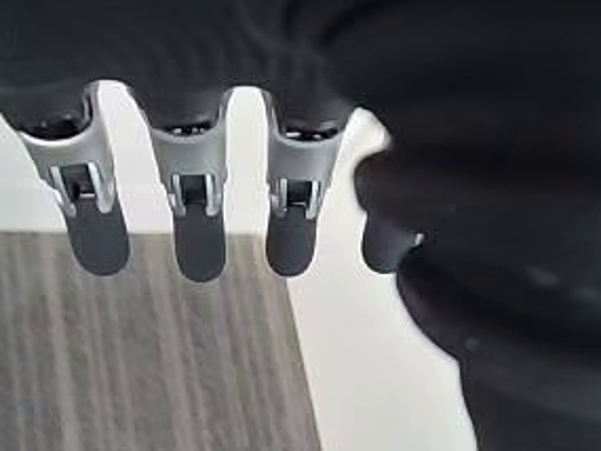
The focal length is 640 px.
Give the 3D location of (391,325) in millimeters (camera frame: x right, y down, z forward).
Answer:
(90, 99, 624)

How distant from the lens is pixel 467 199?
0.06 m

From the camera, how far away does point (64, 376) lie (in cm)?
69.3

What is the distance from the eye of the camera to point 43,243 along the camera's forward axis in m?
0.75

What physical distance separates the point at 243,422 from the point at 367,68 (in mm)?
720

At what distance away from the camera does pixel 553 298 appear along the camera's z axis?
0.06m

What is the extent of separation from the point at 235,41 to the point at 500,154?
38mm

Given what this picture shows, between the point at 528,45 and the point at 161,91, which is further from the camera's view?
the point at 161,91

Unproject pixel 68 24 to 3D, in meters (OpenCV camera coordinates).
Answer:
(-0.029, -0.025, 0.084)

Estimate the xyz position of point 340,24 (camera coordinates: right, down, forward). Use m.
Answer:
(0.004, -0.021, 0.070)

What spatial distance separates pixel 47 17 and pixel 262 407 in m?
0.72

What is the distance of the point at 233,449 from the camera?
2.370 ft

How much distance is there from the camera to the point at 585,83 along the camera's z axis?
0.05 m

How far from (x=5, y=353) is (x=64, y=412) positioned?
0.09 meters

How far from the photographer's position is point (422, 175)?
0.07 metres

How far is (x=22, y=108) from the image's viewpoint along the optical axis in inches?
4.50

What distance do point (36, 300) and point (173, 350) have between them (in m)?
0.16

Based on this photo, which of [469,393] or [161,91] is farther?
[161,91]

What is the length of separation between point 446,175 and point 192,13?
0.121ft

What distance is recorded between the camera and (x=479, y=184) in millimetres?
63
